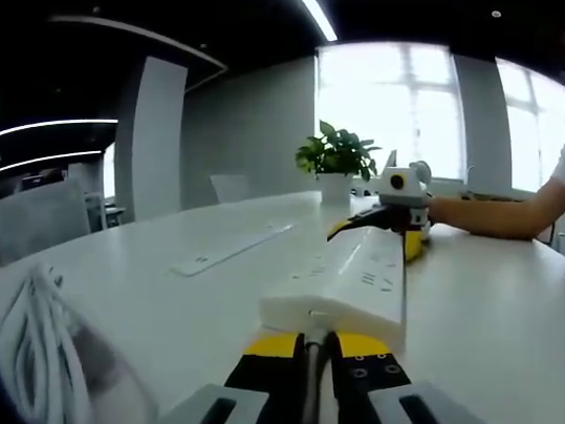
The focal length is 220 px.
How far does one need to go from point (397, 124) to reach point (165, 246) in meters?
2.532

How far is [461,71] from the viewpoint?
156.6cm

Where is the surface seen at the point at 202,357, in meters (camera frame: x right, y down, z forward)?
(-0.052, 0.086, 0.109)

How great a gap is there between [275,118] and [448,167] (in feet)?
7.043

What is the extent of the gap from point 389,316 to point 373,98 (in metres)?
2.707

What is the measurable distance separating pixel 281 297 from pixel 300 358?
3.9 cm

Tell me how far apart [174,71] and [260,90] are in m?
1.228

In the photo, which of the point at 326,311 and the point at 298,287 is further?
the point at 298,287

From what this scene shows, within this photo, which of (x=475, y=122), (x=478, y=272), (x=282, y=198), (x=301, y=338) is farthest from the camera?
(x=475, y=122)

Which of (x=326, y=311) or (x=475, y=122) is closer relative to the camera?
(x=326, y=311)

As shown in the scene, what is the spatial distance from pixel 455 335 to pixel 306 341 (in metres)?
0.103

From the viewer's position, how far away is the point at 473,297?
0.133 meters

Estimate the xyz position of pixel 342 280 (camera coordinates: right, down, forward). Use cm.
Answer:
(3.5, 4.1, 12.5)

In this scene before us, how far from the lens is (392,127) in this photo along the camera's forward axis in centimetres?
215.5

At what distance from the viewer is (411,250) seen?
223 millimetres

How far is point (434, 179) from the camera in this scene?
1.972 meters

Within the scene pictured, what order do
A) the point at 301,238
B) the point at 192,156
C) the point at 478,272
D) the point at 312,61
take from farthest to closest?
the point at 192,156 > the point at 312,61 > the point at 301,238 > the point at 478,272

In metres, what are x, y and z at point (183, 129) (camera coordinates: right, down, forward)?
(-1.750, -1.447, 3.447)

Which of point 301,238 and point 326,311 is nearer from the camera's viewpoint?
point 326,311

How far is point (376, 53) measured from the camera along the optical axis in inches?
81.37

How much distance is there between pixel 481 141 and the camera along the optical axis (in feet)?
5.276

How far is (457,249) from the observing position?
0.261m

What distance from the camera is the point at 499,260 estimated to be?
193 mm
